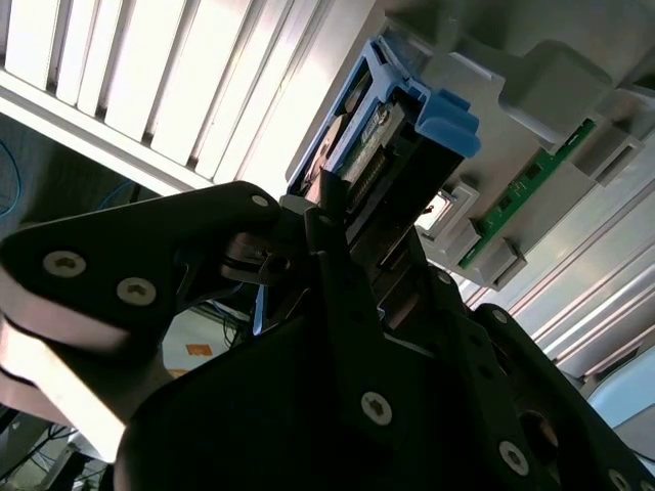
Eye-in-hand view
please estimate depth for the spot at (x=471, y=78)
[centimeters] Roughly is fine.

27 centimeters

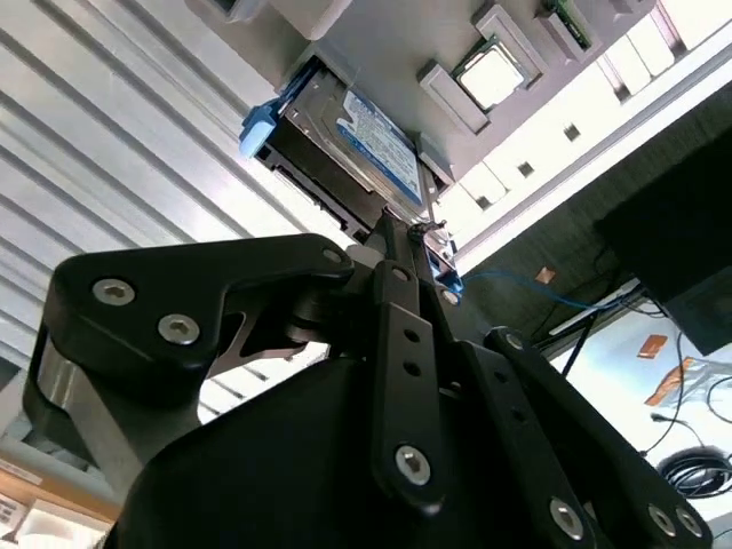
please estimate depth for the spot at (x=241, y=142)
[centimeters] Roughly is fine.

17 centimeters

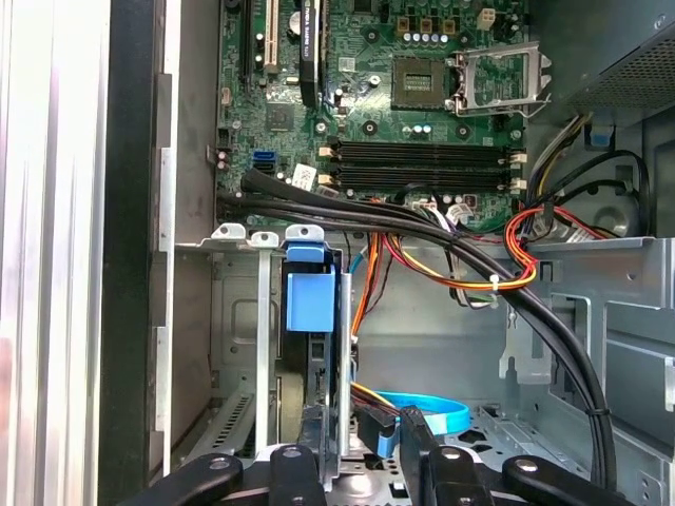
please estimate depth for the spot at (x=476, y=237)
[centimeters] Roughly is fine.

33 centimeters

